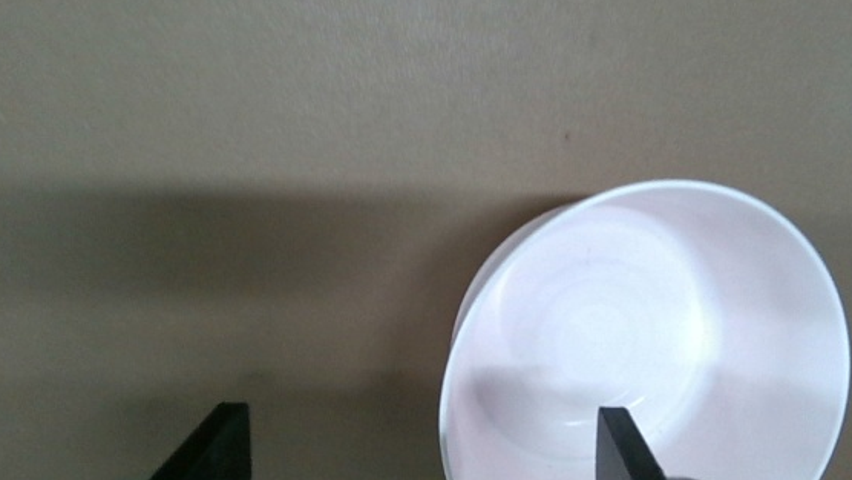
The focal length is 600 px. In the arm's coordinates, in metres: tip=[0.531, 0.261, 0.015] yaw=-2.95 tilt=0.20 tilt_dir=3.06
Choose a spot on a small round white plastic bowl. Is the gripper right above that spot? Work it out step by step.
Small round white plastic bowl: pixel (670, 301)
Where the gripper would land: (416, 384)
Error right in the picture ~ 0.085 m
Error up in the picture ~ 0.021 m
Picture right, in the arm's axes = (cos(yaw), sin(yaw)) = (cos(-2.95), sin(-2.95)) = (-0.982, -0.190)
Picture up, in the arm's axes = (-sin(yaw), cos(yaw)) = (0.190, -0.982)
Move = error right * picture right + error up * picture up = 0.085 * (-0.982, -0.190) + 0.021 * (0.190, -0.982) = (-0.079, -0.037) m
New position = tip + move = (0.531, 0.261) + (-0.079, -0.037) = (0.452, 0.224) m
Length of the move = sqrt((-0.079)**2 + (-0.037)**2) = 0.087 m
Lined up (within 0.02 m)? 0.087 >= 0.02, so no
